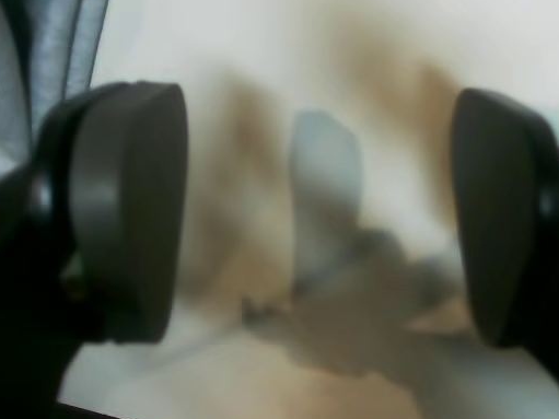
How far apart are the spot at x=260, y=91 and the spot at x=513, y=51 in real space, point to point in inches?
3.0 inches
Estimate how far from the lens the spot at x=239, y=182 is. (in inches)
7.9 inches
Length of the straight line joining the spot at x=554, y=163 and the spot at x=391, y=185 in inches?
3.7 inches
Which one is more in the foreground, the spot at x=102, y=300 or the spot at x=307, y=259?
The spot at x=102, y=300
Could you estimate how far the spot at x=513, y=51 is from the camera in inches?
5.7 inches
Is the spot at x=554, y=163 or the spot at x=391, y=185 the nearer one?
The spot at x=554, y=163
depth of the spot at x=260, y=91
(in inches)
7.3 inches
